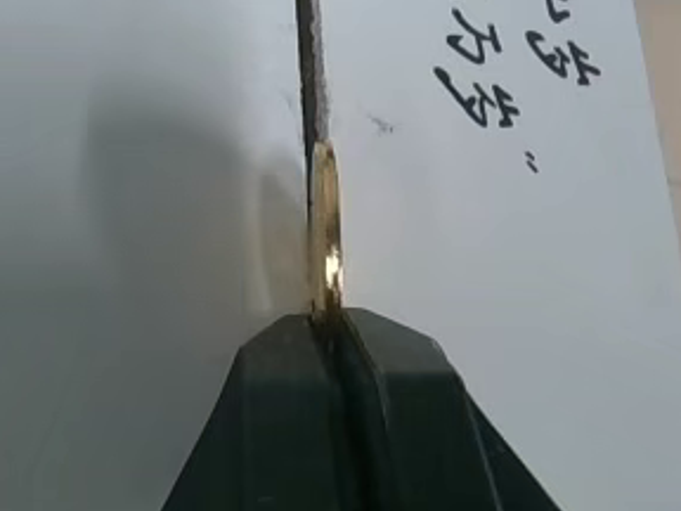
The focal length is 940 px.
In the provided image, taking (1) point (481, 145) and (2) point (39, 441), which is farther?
(1) point (481, 145)

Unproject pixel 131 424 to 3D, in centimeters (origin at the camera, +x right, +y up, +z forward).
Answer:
(-2.2, -1.8, 9.5)

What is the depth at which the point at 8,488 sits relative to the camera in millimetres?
90

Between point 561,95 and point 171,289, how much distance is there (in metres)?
0.078

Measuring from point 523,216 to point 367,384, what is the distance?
2.64 inches

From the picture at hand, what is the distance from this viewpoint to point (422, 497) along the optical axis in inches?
2.62

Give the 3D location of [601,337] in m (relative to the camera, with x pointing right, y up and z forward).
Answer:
(0.036, -0.011, 0.134)

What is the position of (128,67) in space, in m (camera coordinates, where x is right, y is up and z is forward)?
(-0.026, 0.023, 0.114)

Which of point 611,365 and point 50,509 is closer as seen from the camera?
point 50,509

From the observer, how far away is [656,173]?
15.6 cm

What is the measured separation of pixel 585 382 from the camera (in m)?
0.129

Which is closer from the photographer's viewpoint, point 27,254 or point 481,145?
point 27,254

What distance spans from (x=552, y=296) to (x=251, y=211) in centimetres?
4.6

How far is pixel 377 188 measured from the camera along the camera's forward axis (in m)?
0.126

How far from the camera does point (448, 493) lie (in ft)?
0.221

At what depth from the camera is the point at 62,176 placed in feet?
0.349

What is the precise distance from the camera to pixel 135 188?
10.9 cm

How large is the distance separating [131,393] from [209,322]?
13 millimetres

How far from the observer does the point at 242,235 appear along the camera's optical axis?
112mm

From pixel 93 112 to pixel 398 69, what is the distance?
0.047 metres
